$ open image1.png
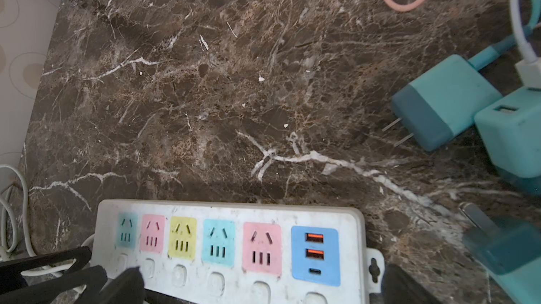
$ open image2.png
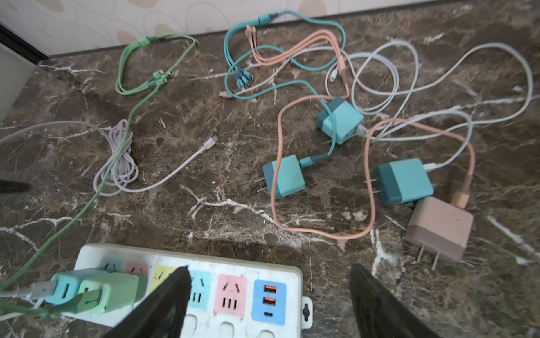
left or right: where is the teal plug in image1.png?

right

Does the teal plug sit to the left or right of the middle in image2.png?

right

